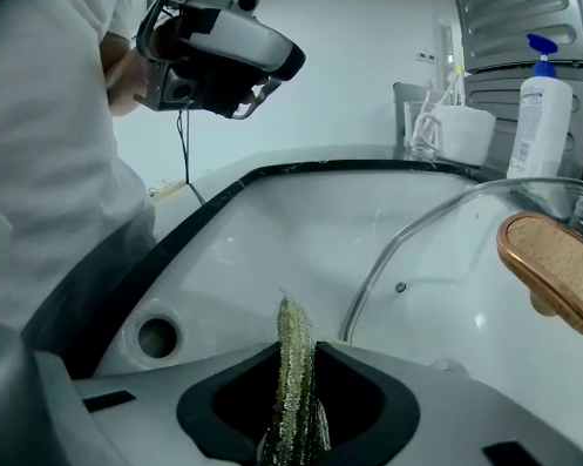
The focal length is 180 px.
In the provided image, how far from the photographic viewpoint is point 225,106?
0.506 feet

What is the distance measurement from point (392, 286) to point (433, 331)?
0.237 ft

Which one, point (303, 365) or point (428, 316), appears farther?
point (428, 316)

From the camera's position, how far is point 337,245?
0.209 m

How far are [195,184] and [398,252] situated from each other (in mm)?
262

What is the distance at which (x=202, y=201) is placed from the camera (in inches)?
5.46

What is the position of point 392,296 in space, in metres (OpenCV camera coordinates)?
(0.117, 0.072, 0.177)

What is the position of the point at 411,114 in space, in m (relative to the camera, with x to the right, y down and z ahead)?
(0.251, -0.266, 0.302)

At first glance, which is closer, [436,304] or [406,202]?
[436,304]

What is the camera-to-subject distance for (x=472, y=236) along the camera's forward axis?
176 millimetres

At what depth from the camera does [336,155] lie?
0.267 metres

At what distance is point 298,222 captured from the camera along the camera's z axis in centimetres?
22.8

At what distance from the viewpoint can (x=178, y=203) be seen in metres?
0.148

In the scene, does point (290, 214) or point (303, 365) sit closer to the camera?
point (303, 365)

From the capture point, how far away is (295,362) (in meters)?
0.082

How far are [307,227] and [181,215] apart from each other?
147mm
